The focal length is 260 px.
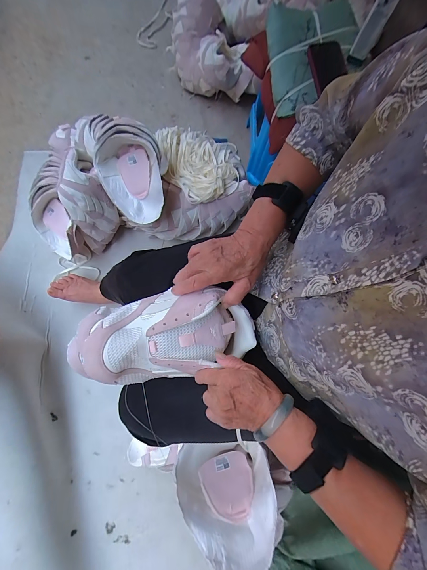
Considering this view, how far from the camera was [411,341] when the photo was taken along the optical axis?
18.9cm

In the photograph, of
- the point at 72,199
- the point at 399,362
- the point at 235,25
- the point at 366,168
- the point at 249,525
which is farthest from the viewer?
the point at 235,25

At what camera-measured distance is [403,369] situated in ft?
0.62

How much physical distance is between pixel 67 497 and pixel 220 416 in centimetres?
63.4

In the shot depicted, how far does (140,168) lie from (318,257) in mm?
581

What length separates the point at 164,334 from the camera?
342mm

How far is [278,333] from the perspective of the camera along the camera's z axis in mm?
363

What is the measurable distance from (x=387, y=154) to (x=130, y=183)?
61.9cm

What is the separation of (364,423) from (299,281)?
14.8 cm

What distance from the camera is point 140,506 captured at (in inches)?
27.13

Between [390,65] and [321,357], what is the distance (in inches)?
11.64

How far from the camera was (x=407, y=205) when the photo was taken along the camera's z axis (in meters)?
0.21

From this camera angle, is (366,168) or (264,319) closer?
(366,168)

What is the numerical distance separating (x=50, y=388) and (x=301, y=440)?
0.72 metres

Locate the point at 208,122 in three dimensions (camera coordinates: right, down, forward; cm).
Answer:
(-1.9, -66.1, 104.5)

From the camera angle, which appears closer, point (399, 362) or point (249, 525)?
point (399, 362)

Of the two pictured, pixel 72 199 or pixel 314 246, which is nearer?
pixel 314 246

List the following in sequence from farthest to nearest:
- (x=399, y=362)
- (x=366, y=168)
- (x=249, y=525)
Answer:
(x=249, y=525) → (x=366, y=168) → (x=399, y=362)

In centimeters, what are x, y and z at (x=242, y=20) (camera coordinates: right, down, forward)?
(11.1, -101.8, 98.8)

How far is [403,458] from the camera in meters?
0.20

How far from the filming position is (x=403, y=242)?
0.676 ft

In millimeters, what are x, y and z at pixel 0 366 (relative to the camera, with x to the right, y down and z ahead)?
(-518, 198, 625)

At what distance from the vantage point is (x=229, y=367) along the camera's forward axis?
1.105 ft
